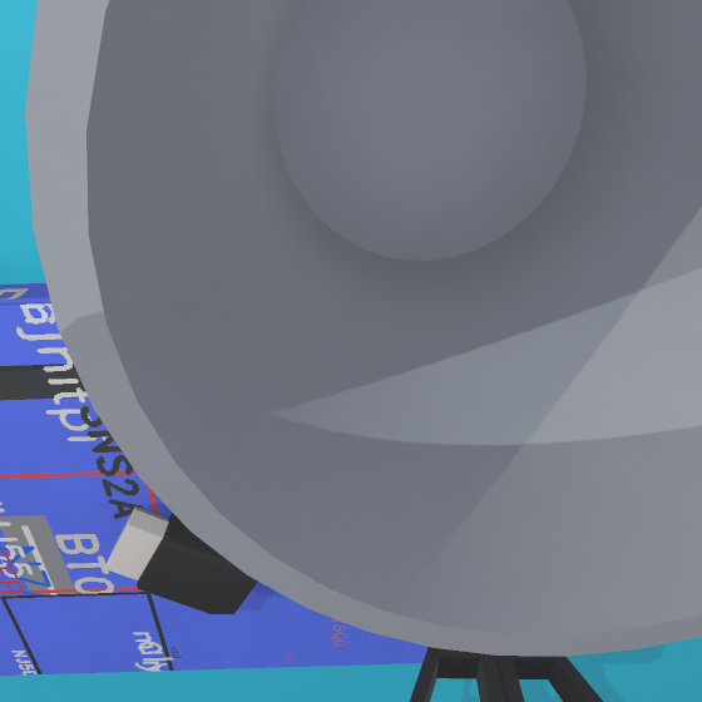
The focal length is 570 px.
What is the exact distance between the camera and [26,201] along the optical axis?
0.128m

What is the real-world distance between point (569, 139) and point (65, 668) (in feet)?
0.733

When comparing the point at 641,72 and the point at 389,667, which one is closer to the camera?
the point at 641,72

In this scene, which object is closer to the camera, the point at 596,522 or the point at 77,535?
the point at 596,522

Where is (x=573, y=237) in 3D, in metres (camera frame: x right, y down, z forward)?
(0.042, -0.021, 0.106)

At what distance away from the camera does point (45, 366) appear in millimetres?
137

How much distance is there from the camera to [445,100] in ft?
0.378

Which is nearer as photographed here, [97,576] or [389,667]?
[97,576]

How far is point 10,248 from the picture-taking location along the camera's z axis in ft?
0.438

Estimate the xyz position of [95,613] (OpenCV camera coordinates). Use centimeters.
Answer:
(-8.1, 8.4, 18.1)

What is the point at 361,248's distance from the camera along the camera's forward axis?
0.425ft

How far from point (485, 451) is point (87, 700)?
22.9cm

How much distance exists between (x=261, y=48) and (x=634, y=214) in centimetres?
6.3

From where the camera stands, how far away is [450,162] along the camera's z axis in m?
0.121

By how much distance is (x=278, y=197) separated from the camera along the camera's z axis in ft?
0.337

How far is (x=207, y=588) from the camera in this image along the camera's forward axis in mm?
155

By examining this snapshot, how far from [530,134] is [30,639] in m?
0.212
